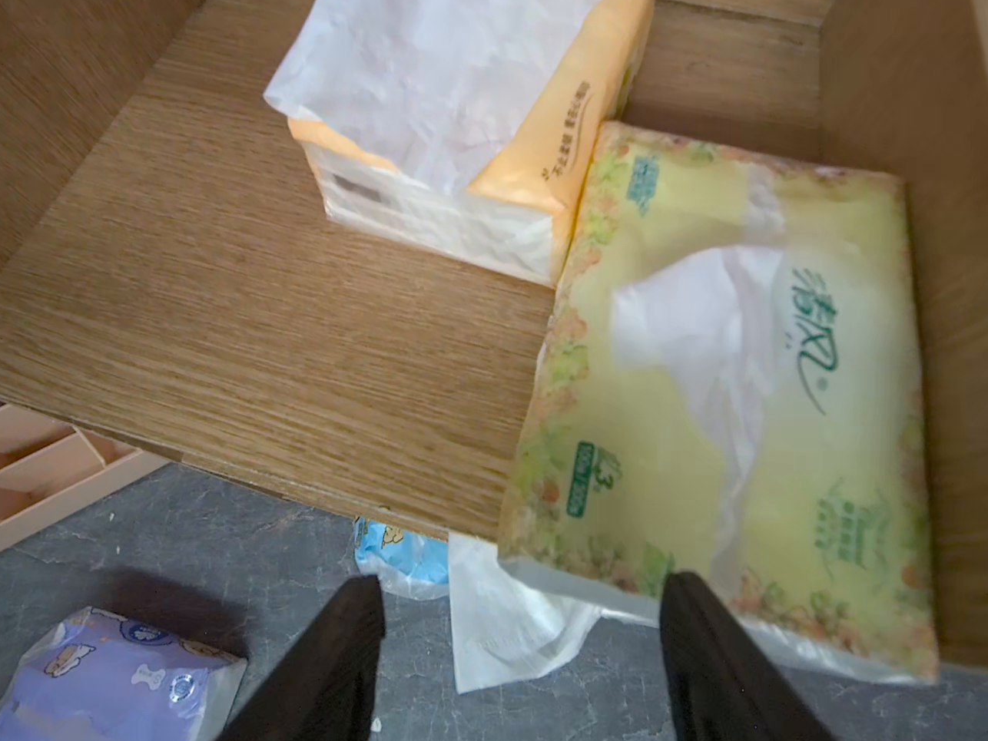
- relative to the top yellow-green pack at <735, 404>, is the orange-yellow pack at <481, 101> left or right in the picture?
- Left
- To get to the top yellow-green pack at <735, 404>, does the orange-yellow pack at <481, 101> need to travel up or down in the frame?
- Down
